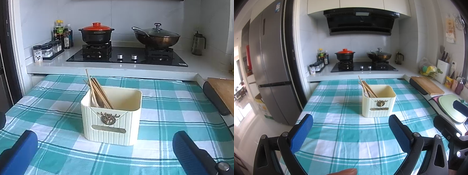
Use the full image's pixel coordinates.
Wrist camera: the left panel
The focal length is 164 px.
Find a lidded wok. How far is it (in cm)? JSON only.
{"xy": [156, 37], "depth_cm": 94.0}
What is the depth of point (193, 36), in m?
1.174
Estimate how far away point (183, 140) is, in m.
0.105
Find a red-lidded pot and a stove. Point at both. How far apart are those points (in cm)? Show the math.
Red-lidded pot: at (96, 33), depth: about 105.4 cm
Stove: at (127, 57), depth: about 104.8 cm
Difference in the image plane: about 25.8 cm
Depth difference = 105.4 - 104.8 = 0.6 cm
Distance = sqrt(difference in the image plane^2 + depth difference^2) = sqrt(25.8^2 + 0.6^2) = 25.8 cm
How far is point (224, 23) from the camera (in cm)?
78.1
